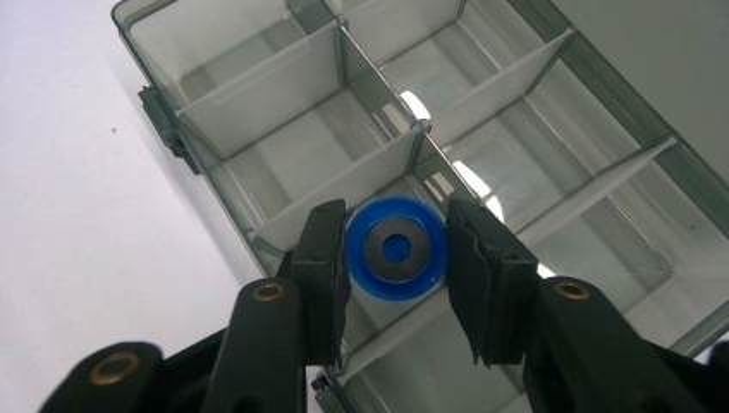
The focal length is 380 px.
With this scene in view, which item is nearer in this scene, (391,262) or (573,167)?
(391,262)

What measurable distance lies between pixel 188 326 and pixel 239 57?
0.389 feet

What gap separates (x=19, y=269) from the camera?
0.492 feet

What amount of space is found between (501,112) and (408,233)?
0.10 m

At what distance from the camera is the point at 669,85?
0.16 metres

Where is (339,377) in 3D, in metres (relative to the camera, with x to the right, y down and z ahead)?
(-0.007, 0.046, 0.101)

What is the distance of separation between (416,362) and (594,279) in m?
0.08

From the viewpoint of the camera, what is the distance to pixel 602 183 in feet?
0.41

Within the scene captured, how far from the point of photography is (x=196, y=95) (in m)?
0.17

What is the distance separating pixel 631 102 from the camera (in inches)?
4.83

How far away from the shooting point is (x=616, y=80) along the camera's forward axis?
123mm

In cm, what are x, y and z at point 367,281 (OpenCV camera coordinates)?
(0.1, 1.8, 8.9)

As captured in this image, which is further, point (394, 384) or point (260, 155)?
point (260, 155)

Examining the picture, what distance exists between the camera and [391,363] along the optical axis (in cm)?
13.9

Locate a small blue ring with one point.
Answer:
[396,250]

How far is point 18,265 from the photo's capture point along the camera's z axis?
150 millimetres

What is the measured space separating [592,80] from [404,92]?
7.3cm

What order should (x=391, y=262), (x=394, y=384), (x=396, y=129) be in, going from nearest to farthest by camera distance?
(x=391, y=262) → (x=394, y=384) → (x=396, y=129)
